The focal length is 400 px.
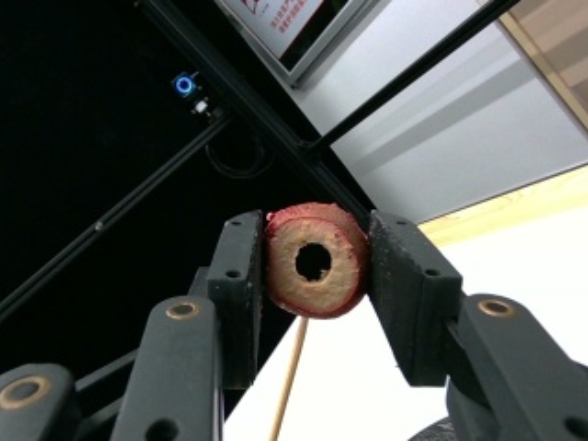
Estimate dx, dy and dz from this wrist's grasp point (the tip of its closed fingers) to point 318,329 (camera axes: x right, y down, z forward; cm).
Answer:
(2.6, 13.5, 41.3)

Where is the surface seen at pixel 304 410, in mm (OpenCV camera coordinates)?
(10, 194, 405)

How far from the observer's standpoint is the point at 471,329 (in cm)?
6.4

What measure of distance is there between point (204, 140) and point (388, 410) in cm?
128.5

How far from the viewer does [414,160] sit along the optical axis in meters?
1.693

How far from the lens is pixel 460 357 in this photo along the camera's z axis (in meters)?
0.067

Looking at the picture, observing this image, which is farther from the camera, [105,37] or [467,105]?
[467,105]

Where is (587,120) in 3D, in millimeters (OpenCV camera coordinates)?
(949, -325, 1310)

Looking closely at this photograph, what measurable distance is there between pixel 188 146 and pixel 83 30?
0.500 meters

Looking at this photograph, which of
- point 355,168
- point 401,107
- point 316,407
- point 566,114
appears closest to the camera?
point 316,407

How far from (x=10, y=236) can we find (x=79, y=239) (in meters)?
0.173

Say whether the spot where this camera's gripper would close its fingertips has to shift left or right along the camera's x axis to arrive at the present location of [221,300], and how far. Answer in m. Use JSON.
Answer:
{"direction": "left", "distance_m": 0.019}

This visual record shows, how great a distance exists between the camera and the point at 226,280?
0.071m

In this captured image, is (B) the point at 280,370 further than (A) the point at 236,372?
Yes

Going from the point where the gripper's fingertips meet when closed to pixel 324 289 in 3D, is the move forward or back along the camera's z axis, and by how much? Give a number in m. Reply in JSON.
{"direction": "back", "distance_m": 0.024}

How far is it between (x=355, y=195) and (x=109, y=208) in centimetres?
105.0

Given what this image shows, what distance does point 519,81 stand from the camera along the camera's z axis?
4.347 ft

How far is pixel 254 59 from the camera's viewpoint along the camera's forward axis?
159.8 centimetres

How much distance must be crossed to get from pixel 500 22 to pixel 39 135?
145.0cm

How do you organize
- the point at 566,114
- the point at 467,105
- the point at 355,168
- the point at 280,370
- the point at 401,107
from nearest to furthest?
the point at 280,370 → the point at 566,114 → the point at 467,105 → the point at 401,107 → the point at 355,168

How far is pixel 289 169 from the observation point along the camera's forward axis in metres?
1.626

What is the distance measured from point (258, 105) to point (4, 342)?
1078mm

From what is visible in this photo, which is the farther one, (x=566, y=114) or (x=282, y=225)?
(x=566, y=114)

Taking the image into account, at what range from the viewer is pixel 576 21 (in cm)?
119.5

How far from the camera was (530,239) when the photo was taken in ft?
1.146

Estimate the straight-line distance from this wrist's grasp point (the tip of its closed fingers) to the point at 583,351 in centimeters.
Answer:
21.9

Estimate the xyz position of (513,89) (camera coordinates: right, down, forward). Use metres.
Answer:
(0.732, -0.439, 1.345)
